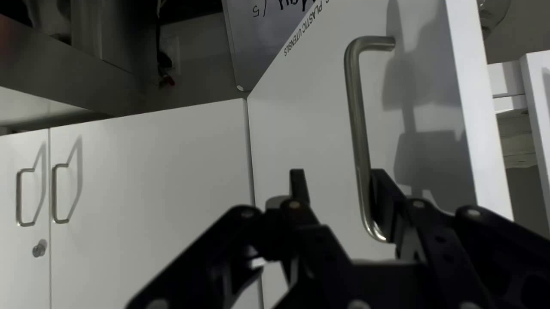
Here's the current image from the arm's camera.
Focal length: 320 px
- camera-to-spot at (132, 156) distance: 56 cm
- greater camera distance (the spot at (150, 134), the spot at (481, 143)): the spot at (150, 134)
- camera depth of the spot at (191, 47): 93 cm
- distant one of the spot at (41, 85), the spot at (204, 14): the spot at (204, 14)
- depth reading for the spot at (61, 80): 57 cm
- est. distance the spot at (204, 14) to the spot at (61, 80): 48 cm
